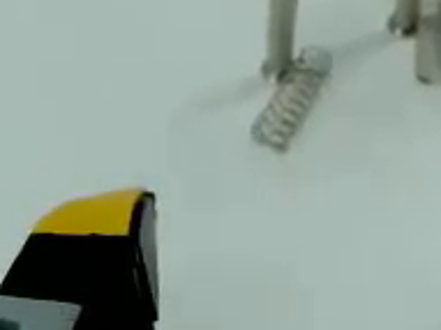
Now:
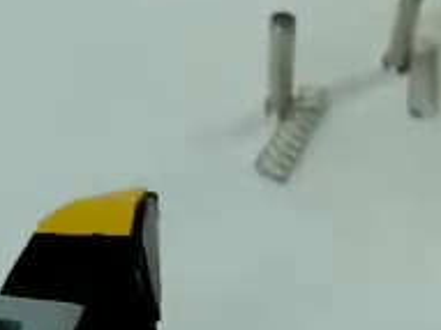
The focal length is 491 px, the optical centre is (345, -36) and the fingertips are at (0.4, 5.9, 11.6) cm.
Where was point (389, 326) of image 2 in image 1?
[394, 309]
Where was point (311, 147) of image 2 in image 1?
[312, 113]
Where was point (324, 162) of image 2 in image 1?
[325, 129]
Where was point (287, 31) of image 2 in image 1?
out of view
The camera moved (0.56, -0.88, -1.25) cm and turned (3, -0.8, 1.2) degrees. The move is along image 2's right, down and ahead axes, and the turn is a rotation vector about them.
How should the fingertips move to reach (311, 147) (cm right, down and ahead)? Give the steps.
Same point in image 1: (312, 113)
Lens distortion: significant, but it mostly cancels in the depth
With the camera's turn undone = (312, 113) rotated by (-3, 0.8, -1.2) degrees = (322, 142)
Parallax in x = 322 - 311 = 11 px
Pixels from centre = 322 - 345 = -23 px
Depth = (focal length * move right - pixels from centre * move ahead) / parallax = (491 * 0.56 - (-23) * (-1.25)) / 11 = (274.96 - 28.75) / 11 = 246.21 / 11 = 22.4 cm
Right of the camera ~ -1.6 cm
Down from the camera ~ 8.8 cm
Offset = (right, down, depth) - fingertips = (-1.6, 8.8, 22.4) - (0.4, 5.9, 11.6) = (-2.0, 2.9, 10.8) cm
If I closed now, would that point be between the fingertips? no
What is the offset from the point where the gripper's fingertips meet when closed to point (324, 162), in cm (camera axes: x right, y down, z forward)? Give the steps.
Same point in image 1: (325, 129)
Lens distortion: too large to triangulate
Depth by eye ~ 21.4 cm
Right of the camera ~ -1.0 cm
Down from the camera ~ 9.2 cm
Offset = (right, down, depth) - fingertips = (-1.0, 9.2, 21.4) - (0.4, 5.9, 11.6) = (-1.4, 3.3, 9.8) cm
If I closed now, would that point be between the fingertips? no
